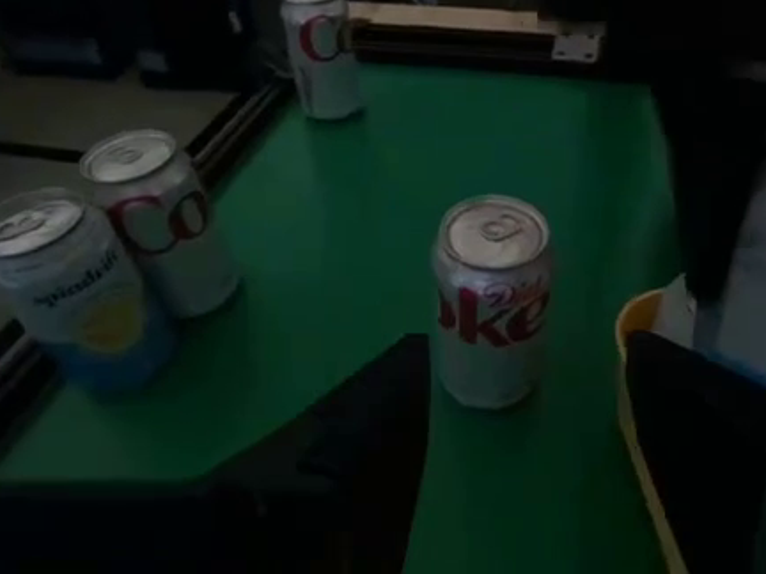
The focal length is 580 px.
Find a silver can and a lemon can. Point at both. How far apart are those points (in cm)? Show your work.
Silver can: pixel (314, 7), depth: about 51.3 cm
Lemon can: pixel (59, 270), depth: about 29.6 cm
Difference in the image plane: about 24.4 cm
Depth difference = 51.3 - 29.6 = 21.7 cm
Total distance = sqrt(difference in the image plane^2 + depth difference^2) = sqrt(24.4^2 + 21.7^2) = 32.7 cm
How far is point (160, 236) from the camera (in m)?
0.351
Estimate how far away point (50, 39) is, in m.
2.531
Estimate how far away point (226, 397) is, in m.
0.364
